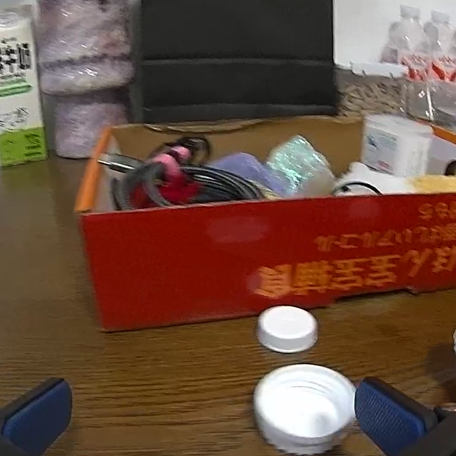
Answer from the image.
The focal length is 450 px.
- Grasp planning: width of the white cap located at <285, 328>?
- roughly 3.1 cm
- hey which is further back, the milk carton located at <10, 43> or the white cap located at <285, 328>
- The milk carton is the more distant one.
